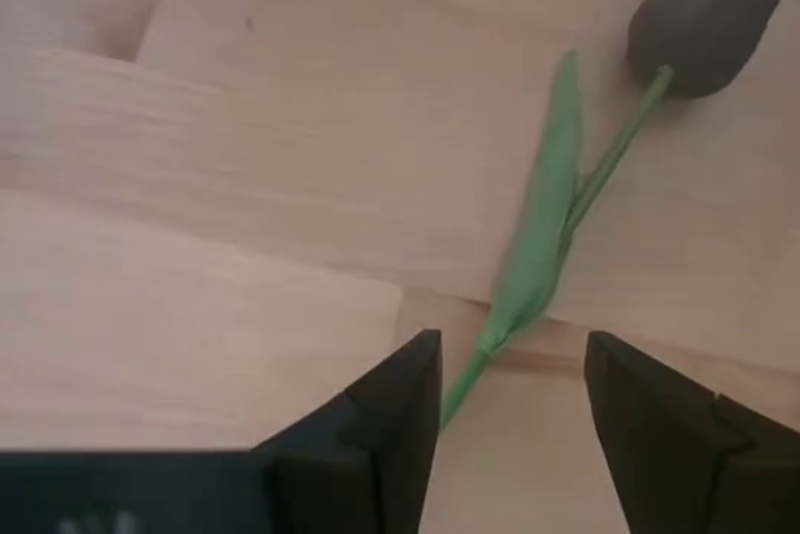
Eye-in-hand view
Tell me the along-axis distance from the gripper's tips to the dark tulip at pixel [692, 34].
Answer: 5.3 centimeters
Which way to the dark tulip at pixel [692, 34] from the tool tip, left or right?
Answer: right
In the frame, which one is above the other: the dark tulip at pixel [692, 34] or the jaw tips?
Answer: the dark tulip at pixel [692, 34]
